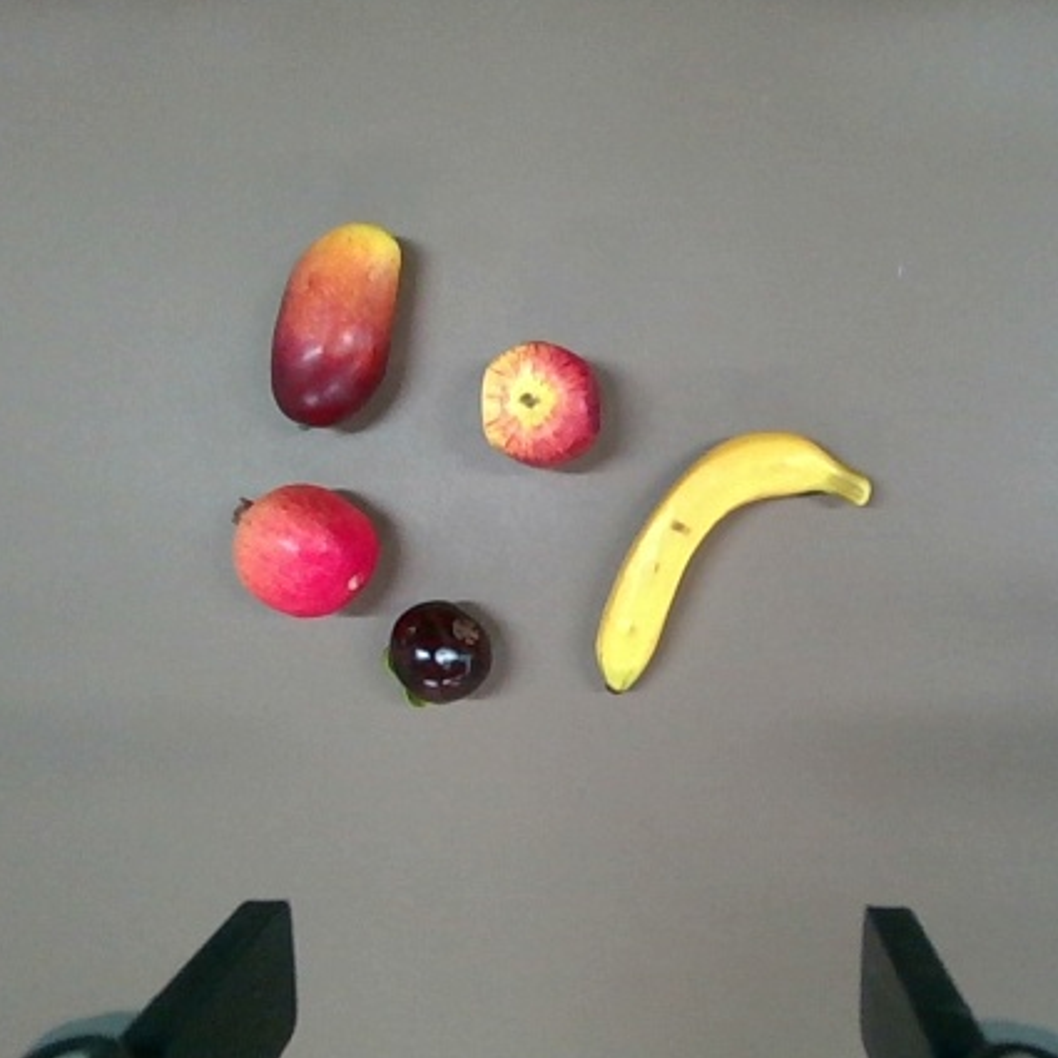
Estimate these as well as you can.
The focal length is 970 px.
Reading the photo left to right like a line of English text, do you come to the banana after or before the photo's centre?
After.
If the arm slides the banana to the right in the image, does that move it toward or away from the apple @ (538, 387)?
Away from.
